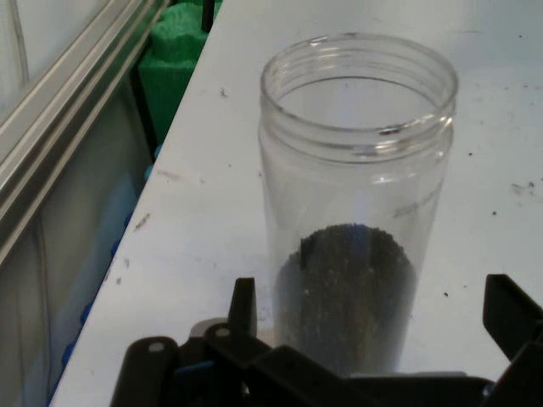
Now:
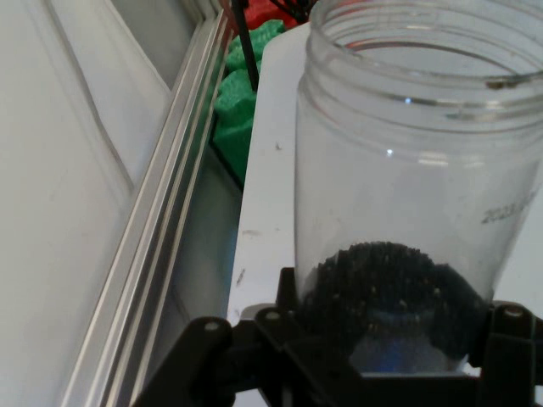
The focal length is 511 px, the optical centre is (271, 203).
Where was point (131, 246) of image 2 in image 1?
[5, 147]
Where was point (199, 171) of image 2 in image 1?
[113, 94]
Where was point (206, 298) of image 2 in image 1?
[73, 241]
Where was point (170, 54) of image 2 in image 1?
out of view
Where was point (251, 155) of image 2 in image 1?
[188, 92]
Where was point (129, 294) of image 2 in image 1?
out of view
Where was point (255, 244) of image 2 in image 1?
[171, 190]
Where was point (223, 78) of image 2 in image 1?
[169, 5]
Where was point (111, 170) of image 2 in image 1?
[6, 51]
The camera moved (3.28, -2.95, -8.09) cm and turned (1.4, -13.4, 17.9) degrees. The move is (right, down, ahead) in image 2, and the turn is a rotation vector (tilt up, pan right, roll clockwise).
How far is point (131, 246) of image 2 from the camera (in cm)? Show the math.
In image 1: (5, 147)
Lens distortion: small
Without the rotation = (5, 147) rotated by (-1.4, 13.4, -17.9) degrees = (139, 223)
Disparity in y = 223 - 246 = -23 px
Pixels from centre = 223 - 203 = 20 px
Depth = (focal length * move down - pixels from centre * move ahead) / disparity = (511 * (-2.95) - 20 * (-8.09)) / (-23) = (-1507.45 - (-161.8)) / (-23) = -1345.65 / (-23) = 58.5 cm
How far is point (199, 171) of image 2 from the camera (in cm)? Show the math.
In image 1: (113, 94)
Lens distortion: small
Without the rotation = (113, 94) rotated by (-1.4, 13.4, -17.9) degrees = (214, 145)
Disparity in y = 145 - 171 = -26 px
Pixels from centre = 145 - 203 = -58 px
Depth = (focal length * move down - pixels from centre * move ahead) / disparity = (511 * (-2.95) - (-58) * (-8.09)) / (-26) = (-1507.45 - 469.22) / (-26) = -1976.67 / (-26) = 76.0 cm
